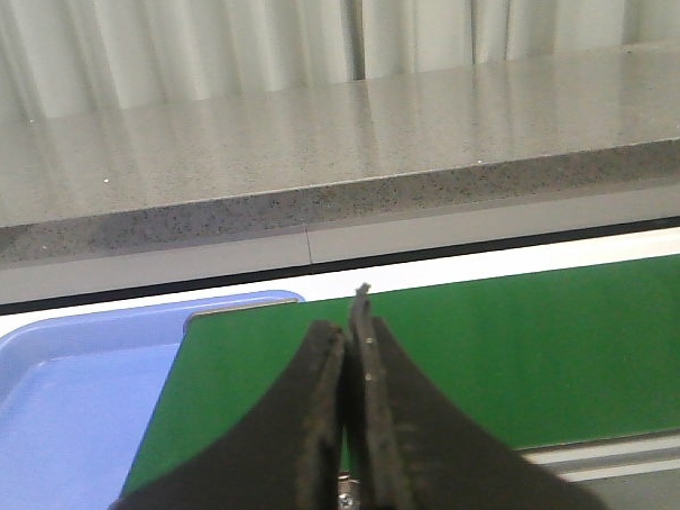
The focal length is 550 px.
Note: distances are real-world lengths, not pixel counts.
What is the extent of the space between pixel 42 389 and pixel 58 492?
120 mm

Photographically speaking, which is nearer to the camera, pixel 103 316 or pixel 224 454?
pixel 224 454

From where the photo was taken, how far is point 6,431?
0.406 m

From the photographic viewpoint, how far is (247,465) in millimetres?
66

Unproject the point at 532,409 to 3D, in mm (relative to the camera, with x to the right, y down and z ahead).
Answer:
(93, 74, 271)

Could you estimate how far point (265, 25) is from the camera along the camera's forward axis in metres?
0.939

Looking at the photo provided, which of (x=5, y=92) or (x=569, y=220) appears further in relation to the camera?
(x=5, y=92)

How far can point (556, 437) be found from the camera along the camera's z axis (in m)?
0.254

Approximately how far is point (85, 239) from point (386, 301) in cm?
32.5

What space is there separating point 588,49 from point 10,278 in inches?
37.85

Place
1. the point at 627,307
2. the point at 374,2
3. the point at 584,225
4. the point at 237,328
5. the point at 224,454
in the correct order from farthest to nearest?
1. the point at 374,2
2. the point at 584,225
3. the point at 237,328
4. the point at 627,307
5. the point at 224,454

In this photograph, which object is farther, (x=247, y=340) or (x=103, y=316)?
(x=103, y=316)

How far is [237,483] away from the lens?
63 millimetres

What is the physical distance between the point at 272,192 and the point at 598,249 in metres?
0.322

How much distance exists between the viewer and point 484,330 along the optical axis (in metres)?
0.332

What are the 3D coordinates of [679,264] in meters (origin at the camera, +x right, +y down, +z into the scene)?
(0.225, 0.006, 0.366)

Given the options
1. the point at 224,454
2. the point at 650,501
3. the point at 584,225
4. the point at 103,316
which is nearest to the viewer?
the point at 224,454

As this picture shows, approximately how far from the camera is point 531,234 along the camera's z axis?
57.1 cm

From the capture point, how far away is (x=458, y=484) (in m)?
0.062

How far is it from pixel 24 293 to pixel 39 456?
241 mm

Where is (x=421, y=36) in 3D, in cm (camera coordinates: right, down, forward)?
(14.3, -38.5, 95.5)

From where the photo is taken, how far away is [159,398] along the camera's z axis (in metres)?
0.321

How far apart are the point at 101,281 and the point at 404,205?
12.42 inches
